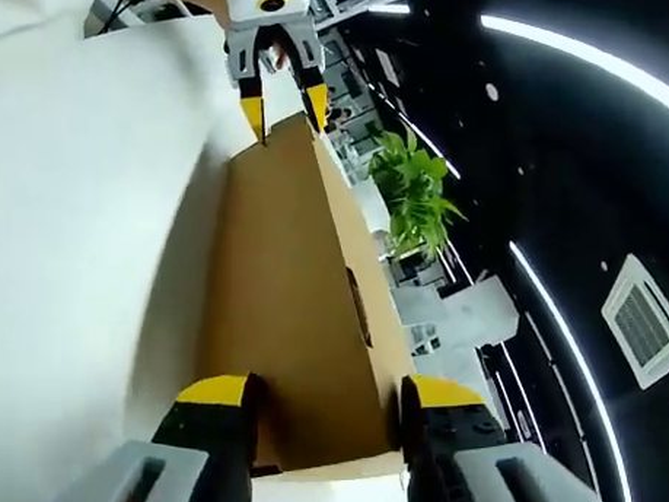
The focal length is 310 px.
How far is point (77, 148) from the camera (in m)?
0.119
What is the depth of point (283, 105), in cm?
78.6
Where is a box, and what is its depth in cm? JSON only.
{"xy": [299, 314], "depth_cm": 13.7}
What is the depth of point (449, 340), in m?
4.635
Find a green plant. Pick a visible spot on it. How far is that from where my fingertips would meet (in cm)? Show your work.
Where the fingertips would meet: at (346, 363), depth: about 12.8 cm
Green plant: at (405, 174), depth: about 76.7 cm
Ahead = object depth - fingertip depth = 76.7 - 12.8 = 63.9 cm
Right of the fingertips: about 21.1 cm
Down from the fingertips: about -22.2 cm
Straight-line distance = sqrt(ahead^2 + right^2 + down^2) = sqrt(63.9^2 + 21.1^2 + (-22.2)^2) = 70.9 cm
